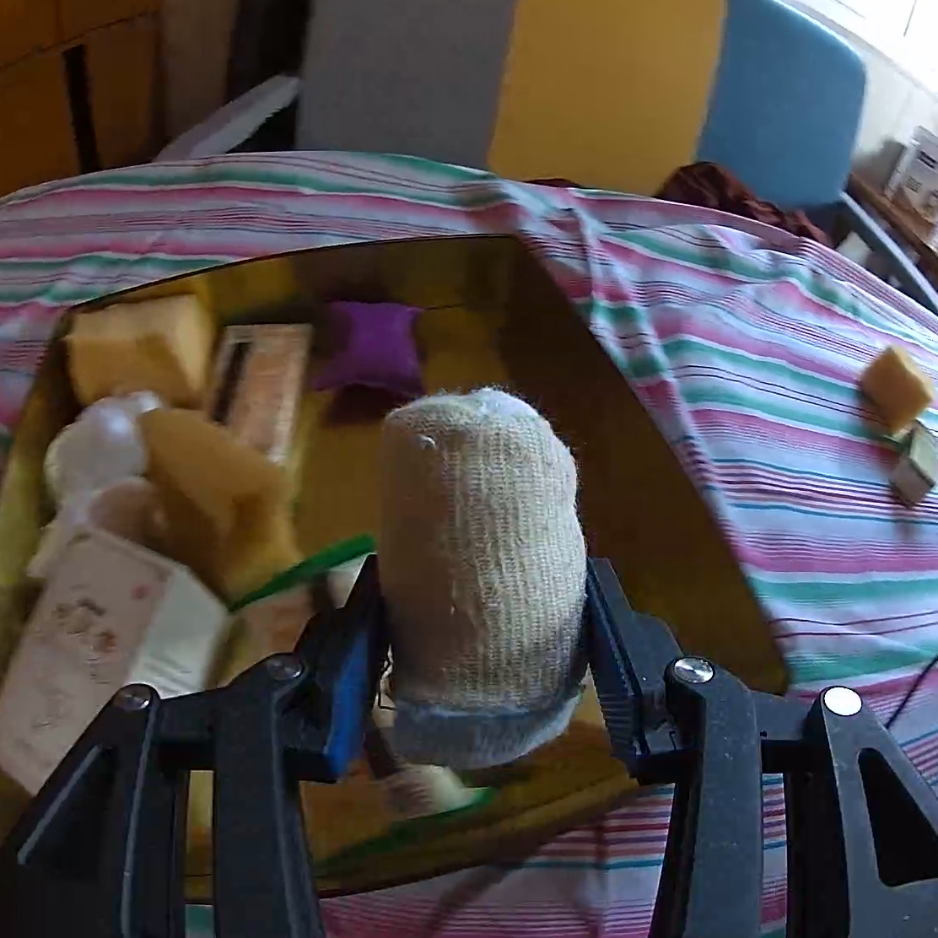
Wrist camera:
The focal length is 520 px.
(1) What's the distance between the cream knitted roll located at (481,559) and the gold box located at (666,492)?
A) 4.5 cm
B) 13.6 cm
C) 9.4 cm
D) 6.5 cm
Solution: B
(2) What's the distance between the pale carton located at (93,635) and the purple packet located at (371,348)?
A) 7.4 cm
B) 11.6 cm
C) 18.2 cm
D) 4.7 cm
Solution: C
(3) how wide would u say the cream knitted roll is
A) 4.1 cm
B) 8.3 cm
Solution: A
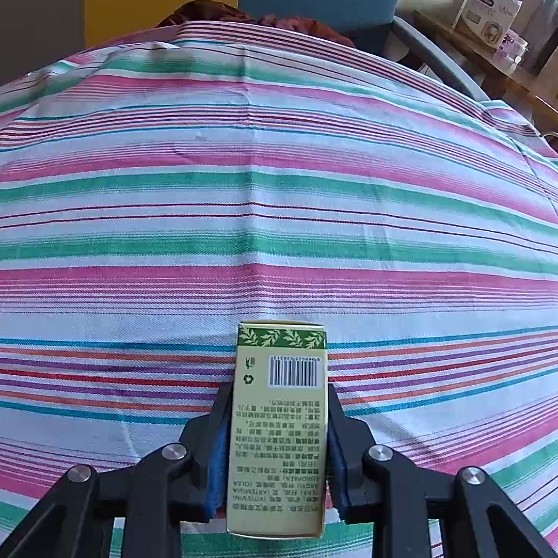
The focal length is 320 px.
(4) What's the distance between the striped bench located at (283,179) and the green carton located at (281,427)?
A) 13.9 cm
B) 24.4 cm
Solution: A
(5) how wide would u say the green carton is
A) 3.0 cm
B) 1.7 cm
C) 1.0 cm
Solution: A
